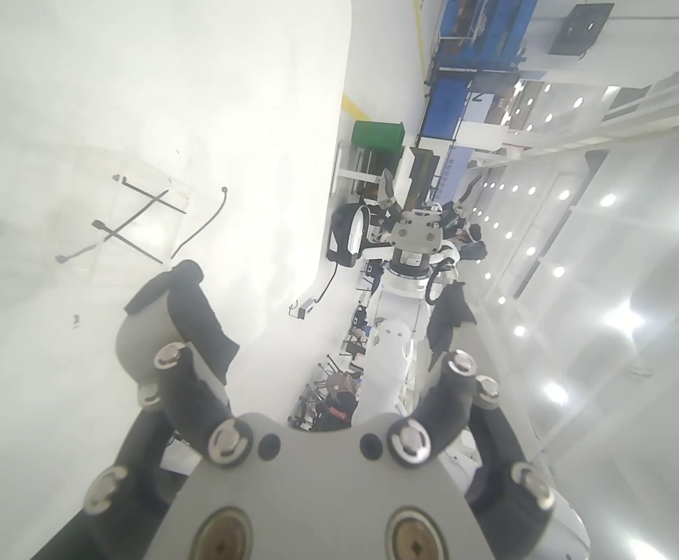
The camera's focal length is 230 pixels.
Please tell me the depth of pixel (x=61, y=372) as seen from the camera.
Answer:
Measured from the camera, pixel (x=61, y=372) is 0.193 meters away.
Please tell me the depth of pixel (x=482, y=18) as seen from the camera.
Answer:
Measured from the camera, pixel (x=482, y=18) is 4.077 meters away.
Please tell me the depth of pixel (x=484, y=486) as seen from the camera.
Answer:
Measured from the camera, pixel (x=484, y=486) is 0.067 meters away.
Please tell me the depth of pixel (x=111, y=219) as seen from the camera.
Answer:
Measured from the camera, pixel (x=111, y=219) is 0.193 meters away.
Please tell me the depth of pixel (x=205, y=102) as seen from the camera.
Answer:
Measured from the camera, pixel (x=205, y=102) is 0.236 meters away.
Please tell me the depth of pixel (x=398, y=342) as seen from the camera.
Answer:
Measured from the camera, pixel (x=398, y=342) is 0.395 meters away.
